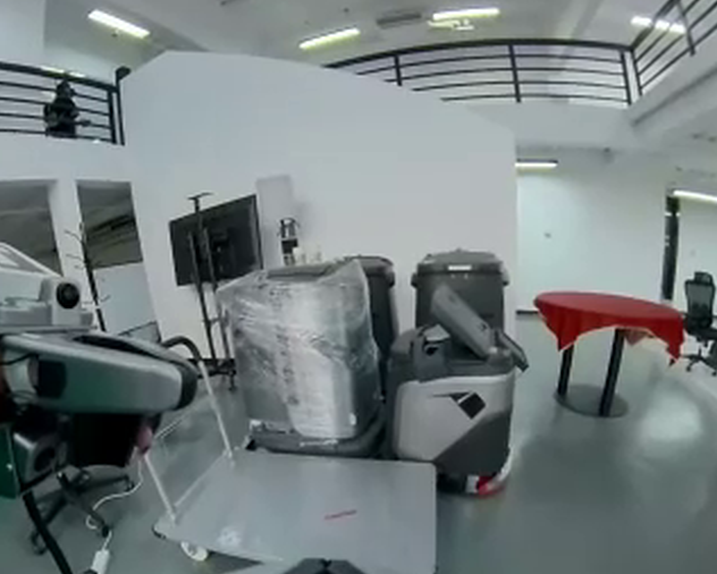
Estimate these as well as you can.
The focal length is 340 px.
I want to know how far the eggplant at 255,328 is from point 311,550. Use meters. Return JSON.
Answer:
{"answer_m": null}
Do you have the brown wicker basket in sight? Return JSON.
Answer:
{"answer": false}
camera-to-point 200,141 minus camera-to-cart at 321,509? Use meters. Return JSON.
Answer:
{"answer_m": 2.28}
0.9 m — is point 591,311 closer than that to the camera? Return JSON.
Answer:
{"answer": false}
